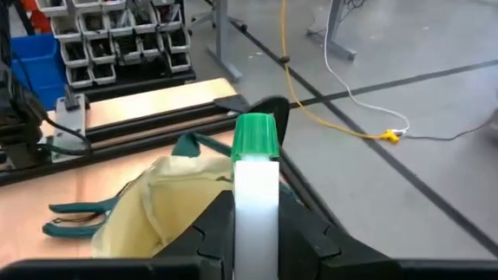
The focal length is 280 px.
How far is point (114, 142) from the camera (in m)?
0.47
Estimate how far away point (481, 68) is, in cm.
244.9
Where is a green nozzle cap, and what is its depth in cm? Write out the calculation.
Pixel: (256, 137)
Edge pixels: (233, 137), (277, 136)
Size in the image = √((277 − 233)² + (137 − 136)²) = 44 px
Real size ≈ 1.5 cm
Distance = focal length × real size ÷ size in the image = 280 × 1.5 ÷ 44 = 9.5 cm
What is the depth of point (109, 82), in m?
1.96
